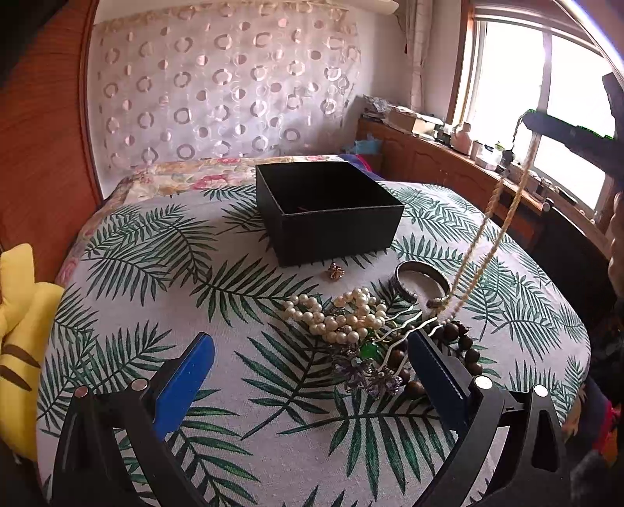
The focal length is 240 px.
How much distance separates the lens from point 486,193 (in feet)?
3.485

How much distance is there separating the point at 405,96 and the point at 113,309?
2.432 metres

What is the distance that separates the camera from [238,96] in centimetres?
152.4

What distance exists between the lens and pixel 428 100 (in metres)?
1.598

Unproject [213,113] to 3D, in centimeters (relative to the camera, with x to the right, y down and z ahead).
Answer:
(-79.8, -123.0, 154.1)

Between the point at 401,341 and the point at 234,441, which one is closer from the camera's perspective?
the point at 234,441

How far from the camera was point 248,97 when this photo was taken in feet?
5.109

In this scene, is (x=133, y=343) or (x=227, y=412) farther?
(x=133, y=343)

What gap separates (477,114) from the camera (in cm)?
132.1

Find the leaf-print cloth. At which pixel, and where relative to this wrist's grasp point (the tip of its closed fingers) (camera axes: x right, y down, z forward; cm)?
(242, 394), offset (-4.3, 4.7, 0.1)

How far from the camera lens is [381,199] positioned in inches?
9.96

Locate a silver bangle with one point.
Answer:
(421,281)

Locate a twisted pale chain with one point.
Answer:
(495, 234)

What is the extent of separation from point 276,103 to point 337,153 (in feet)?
2.494

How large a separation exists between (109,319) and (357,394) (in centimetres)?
20.9

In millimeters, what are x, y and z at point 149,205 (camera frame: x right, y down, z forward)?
(-244, -90, 292)

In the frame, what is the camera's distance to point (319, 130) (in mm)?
1929

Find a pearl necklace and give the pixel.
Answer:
(339, 316)

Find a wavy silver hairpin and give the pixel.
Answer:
(424, 323)

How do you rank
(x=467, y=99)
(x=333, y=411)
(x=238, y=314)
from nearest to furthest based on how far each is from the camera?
1. (x=333, y=411)
2. (x=238, y=314)
3. (x=467, y=99)

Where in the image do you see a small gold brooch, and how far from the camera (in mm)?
(335,270), 219 mm

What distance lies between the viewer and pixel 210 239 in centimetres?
24.4

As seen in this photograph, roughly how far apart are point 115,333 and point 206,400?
10.1 cm
